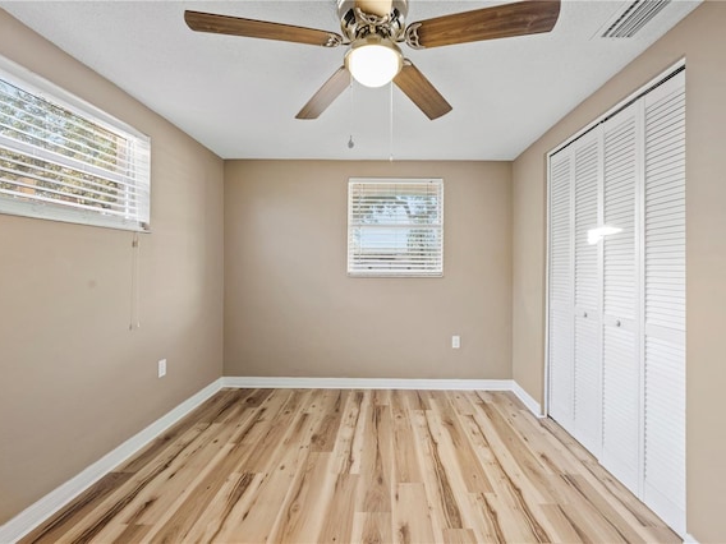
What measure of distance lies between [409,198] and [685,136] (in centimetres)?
239

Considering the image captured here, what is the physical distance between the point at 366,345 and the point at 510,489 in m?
1.98

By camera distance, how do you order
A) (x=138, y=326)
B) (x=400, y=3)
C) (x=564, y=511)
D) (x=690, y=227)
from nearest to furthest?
(x=400, y=3), (x=690, y=227), (x=564, y=511), (x=138, y=326)

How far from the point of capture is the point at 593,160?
91.1 inches

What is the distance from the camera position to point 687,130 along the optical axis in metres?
1.54

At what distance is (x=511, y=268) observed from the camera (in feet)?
12.0

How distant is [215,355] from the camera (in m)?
3.69

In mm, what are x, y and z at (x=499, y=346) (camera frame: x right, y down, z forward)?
(1440, 788, 3662)

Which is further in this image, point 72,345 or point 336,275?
point 336,275

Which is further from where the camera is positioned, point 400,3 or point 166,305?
point 166,305

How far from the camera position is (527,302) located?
10.9 feet

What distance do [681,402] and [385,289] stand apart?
252 cm

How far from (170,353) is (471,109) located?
2.97 meters

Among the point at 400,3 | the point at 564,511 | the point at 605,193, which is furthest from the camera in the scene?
the point at 605,193

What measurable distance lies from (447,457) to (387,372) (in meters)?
1.42

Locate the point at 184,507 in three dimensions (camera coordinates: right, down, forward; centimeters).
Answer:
(-93, 125, 193)

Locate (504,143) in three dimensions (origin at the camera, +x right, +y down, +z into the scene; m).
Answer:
(1.29, -1.16, 3.15)

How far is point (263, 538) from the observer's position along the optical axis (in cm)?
170

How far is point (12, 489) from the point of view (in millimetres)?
1733

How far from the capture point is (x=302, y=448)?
99.1 inches

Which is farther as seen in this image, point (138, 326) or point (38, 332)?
point (138, 326)

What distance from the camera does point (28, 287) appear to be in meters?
1.81

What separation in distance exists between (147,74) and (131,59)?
0.51 feet
